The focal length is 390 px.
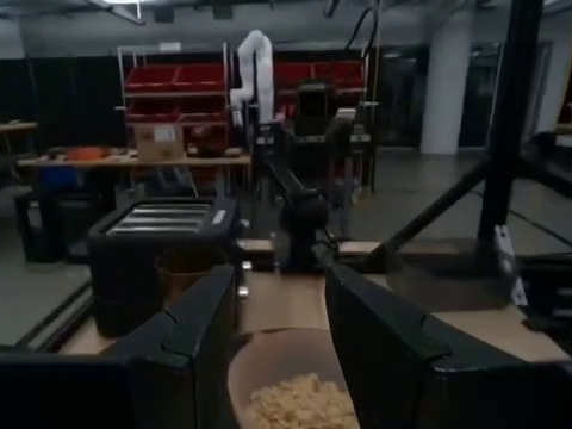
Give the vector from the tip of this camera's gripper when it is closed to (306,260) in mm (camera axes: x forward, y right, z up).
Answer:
(712, 42, -77)

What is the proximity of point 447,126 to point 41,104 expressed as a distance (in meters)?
5.26

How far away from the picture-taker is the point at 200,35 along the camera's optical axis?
4.65 meters

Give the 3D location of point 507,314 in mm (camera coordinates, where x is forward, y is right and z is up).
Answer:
(690, 376, -171)

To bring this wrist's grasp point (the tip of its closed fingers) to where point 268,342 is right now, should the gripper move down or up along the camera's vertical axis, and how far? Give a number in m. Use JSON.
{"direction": "down", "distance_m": 0.137}

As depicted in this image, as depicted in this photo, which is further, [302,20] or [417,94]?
[417,94]

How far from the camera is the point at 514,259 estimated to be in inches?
29.22

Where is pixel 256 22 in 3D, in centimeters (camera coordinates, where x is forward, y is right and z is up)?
(463.4, -35.8, 231.8)

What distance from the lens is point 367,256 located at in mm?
839

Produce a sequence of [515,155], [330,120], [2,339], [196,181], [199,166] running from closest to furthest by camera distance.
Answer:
1. [330,120]
2. [515,155]
3. [2,339]
4. [199,166]
5. [196,181]

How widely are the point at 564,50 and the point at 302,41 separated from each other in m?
3.15

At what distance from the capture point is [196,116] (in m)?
4.08

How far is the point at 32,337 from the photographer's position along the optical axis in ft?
6.66

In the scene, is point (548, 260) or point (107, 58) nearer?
point (548, 260)

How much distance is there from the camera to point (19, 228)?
2946 mm

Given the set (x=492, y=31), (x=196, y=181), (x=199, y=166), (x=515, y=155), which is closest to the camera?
(x=515, y=155)

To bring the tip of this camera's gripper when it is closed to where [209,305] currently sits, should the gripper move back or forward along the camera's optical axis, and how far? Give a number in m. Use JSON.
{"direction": "back", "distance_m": 0.033}

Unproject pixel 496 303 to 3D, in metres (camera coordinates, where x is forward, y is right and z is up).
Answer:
(0.707, 0.368, -0.156)

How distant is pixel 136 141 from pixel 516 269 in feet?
8.77

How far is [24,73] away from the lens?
4.37 meters

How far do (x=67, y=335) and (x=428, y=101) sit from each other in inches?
220.41

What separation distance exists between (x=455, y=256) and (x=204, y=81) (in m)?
3.89

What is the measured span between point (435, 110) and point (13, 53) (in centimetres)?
549.9

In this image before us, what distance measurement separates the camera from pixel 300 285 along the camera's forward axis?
2.558 feet

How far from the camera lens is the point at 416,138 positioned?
217.33 inches

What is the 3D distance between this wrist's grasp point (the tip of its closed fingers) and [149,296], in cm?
50.7

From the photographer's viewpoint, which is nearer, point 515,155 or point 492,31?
point 515,155
